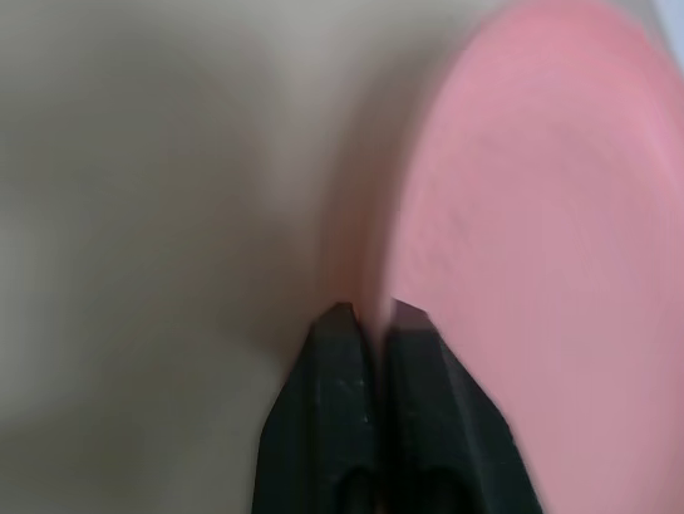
Input: the depth at the spot at 250,157?
(A) 16.7cm
(B) 11.5cm
Output: (B)
Input: i need the depth for the spot at 28,344
(A) 4.3cm
(B) 8.1cm
Output: (B)
Input: distance camera the spot at 598,171
(A) 3.9cm
(B) 10.8cm
(C) 6.4cm
(D) 17.9cm
Output: (D)
Input: the camera and the spot at 406,426 more than 4cm apart?
(A) Yes
(B) No
Output: (A)
Input: How far away does the spot at 382,365 sit from the point where this was shot?
(A) 7.8cm
(B) 4.1cm
Output: (A)
Input: If you measured from the camera, would the spot at 555,64 or the spot at 274,235 be closer?
(A) the spot at 555,64
(B) the spot at 274,235
Output: (B)
